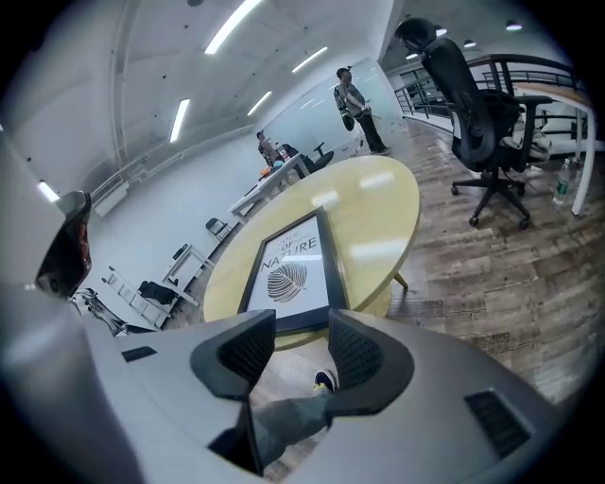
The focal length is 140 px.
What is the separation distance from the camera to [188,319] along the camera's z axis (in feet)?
6.255

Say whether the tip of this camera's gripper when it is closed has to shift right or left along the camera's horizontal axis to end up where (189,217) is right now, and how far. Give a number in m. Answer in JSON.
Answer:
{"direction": "left", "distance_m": 3.201}

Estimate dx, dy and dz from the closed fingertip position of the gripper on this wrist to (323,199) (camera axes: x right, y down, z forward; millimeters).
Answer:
(63, -149, 228)

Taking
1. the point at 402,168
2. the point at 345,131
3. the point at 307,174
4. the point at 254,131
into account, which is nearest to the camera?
the point at 402,168

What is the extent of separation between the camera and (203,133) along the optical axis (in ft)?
11.400

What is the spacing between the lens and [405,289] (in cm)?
67.1

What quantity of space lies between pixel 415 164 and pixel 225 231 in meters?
4.880

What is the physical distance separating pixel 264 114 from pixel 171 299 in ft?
23.060

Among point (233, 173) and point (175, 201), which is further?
point (233, 173)

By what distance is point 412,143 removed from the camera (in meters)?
1.793

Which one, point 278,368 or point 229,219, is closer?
point 278,368

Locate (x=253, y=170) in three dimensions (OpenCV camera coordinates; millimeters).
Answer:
(-1890, -2823, 5355)

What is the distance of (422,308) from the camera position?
0.550m

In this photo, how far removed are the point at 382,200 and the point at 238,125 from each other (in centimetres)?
661.8

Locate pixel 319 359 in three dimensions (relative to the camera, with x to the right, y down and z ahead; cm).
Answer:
(11.3, 68.8, 67.7)

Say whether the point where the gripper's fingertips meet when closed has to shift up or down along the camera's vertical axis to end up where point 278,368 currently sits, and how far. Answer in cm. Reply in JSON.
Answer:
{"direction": "down", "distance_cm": 78.5}

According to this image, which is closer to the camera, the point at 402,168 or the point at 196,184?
the point at 402,168

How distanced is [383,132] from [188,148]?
5570mm

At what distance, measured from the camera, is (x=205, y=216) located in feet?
12.762

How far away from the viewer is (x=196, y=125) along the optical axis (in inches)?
125.93

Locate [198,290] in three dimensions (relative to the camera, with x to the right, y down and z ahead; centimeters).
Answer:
(-212.5, 106.8, 255.1)

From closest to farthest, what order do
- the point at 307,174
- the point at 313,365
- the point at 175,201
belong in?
the point at 313,365 → the point at 307,174 → the point at 175,201

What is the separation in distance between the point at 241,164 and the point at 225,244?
10.454 feet

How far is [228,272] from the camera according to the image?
356 millimetres

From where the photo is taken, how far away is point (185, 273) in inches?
124.87

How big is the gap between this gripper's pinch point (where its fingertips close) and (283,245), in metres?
0.170

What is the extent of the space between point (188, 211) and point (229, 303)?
4605mm
